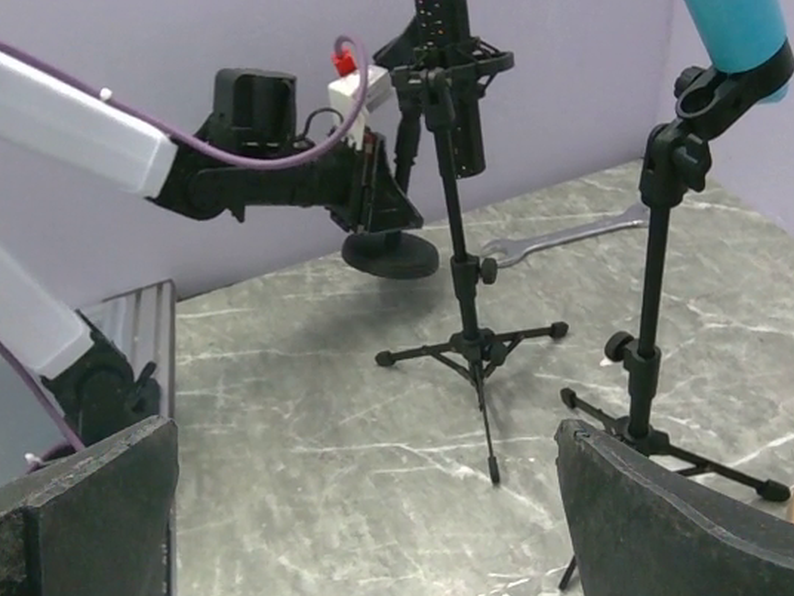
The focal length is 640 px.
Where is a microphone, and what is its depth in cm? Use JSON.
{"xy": [736, 36], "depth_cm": 28.3}
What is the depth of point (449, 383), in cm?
64.7
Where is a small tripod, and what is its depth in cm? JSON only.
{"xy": [716, 95], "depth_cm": 30.3}
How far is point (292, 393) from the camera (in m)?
0.68
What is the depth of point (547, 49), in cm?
79.8
